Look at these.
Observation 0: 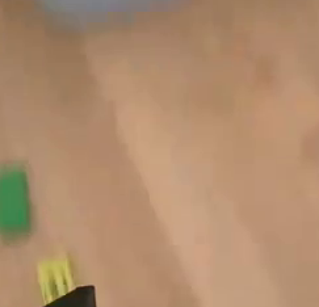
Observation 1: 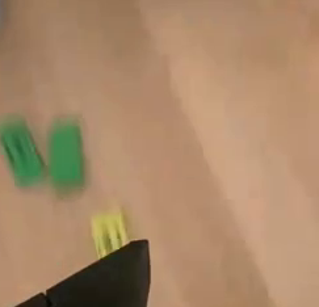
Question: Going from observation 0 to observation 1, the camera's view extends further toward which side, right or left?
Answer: left

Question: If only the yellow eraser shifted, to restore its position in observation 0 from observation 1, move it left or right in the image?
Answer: left

